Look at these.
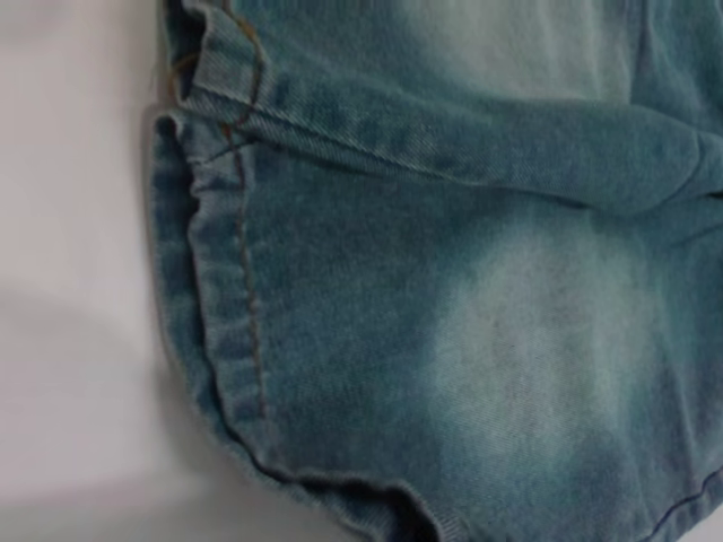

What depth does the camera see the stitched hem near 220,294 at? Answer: The photo places the stitched hem near 220,294 at a depth of 7.1 inches.
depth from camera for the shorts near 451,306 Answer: As far as I can tell, the shorts near 451,306 are 9.5 inches from the camera.
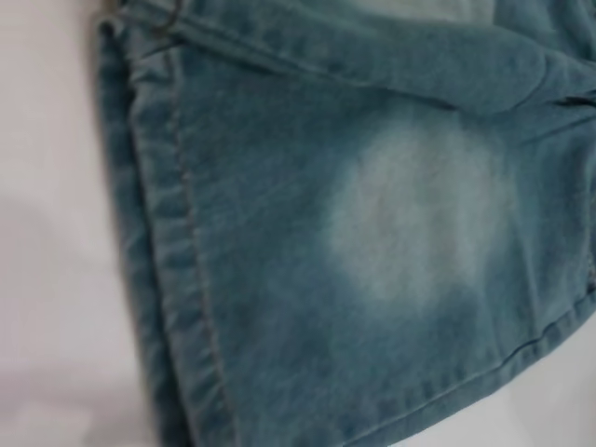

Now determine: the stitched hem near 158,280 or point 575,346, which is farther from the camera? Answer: Checking the stitched hem near 158,280 against point 575,346, the farther from the camera turns out to be point 575,346.
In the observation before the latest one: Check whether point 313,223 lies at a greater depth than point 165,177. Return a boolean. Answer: true
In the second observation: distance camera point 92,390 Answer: The estimated depth of point 92,390 from the camera is 6.9 inches.
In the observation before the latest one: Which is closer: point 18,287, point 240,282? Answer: Between point 18,287 and point 240,282, the one closer to the camera is point 18,287.
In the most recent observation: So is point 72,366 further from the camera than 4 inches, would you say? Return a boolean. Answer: true
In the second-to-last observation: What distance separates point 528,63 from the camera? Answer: Relative to the camera, point 528,63 sits at a depth of 11.4 inches.
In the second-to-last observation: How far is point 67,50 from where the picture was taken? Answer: Along the camera's viewing axis, point 67,50 is 6.5 inches out.
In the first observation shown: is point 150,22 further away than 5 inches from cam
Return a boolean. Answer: true
